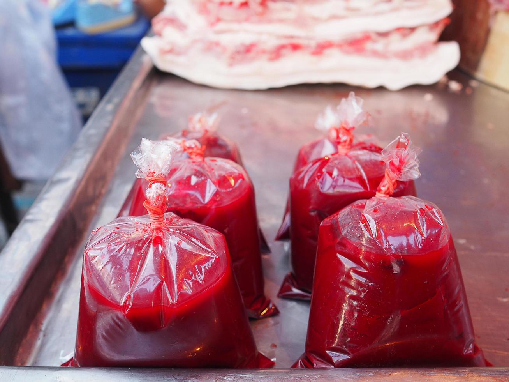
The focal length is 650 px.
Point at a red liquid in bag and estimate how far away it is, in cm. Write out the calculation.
Location: (161, 299)
Edges: (83, 270), (272, 363)
Size in the image = sqrt((272 - 83)^2 + (363 - 270)^2) = 211 px
Real size ≈ 18.4 cm
Distance = focal length * real size / size in the image = 650 * 18.4 / 211 = 56.7 cm
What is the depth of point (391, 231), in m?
0.57
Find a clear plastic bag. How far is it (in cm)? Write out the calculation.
Location: (389, 283)
Edges: (386, 366), (393, 142)
Size in the image = sqrt((393 - 386)^2 + (366 - 142)^2) = 224 px
Real size ≈ 20.2 cm
Distance = focal length * real size / size in the image = 650 * 20.2 / 224 = 58.6 cm
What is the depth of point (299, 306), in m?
0.74
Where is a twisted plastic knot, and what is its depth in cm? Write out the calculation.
Location: (154, 209)
Edges: (154, 176), (155, 228)
Size in the image = sqrt((155 - 154)^2 + (228 - 176)^2) = 52 px
Real size ≈ 4.7 cm
Distance = focal length * real size / size in the image = 650 * 4.7 / 52 = 58.8 cm
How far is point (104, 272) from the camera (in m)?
0.57
